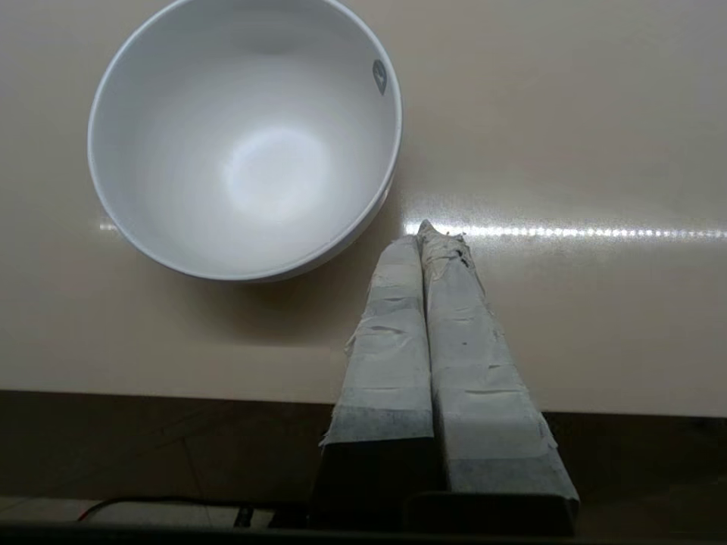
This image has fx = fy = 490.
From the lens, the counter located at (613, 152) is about 8.9 inches away.
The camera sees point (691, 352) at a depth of 8.1 inches.
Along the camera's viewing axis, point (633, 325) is 8.3 inches out.
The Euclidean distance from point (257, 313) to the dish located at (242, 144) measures 3.1 inches.
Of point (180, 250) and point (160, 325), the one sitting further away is point (160, 325).
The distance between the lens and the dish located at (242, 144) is 9.0 inches.
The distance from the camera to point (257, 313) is 8.9 inches.
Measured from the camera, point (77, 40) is 10.3 inches away.
